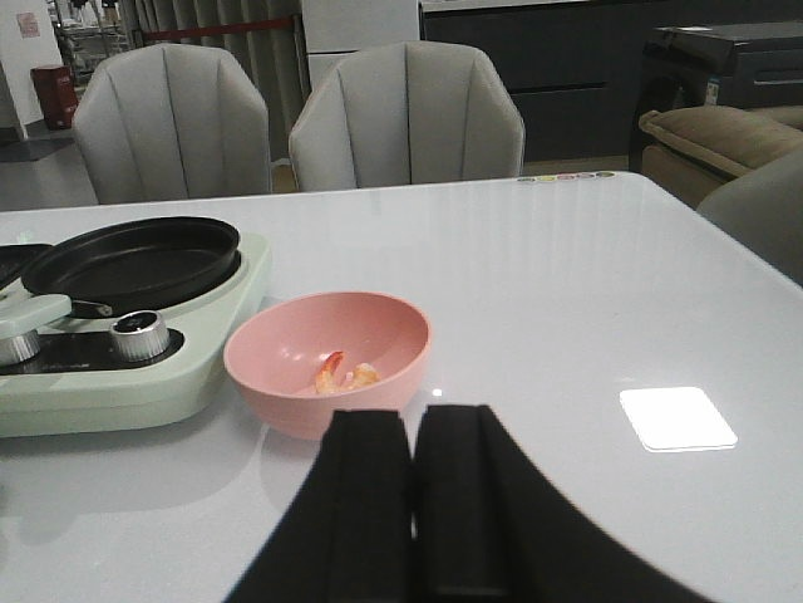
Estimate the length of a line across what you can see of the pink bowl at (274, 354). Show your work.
Actual span ≈ 12.6 cm
Edge pixels: (241, 392), (429, 323)
Span in the image = √((429 − 241)² + (392 − 323)²) = 200 px
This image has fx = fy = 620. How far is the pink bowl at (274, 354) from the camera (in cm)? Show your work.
Depth = focal length × actual span / span in the image = 620 × 12.6 / 200 = 39.1 cm
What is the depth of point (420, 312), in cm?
41.6
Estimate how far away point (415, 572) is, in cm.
8.1
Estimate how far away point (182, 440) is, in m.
0.405
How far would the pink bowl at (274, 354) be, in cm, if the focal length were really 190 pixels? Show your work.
Depth = focal length × actual span / span in the image = 190 × 12.6 / 200 = 12.0 cm
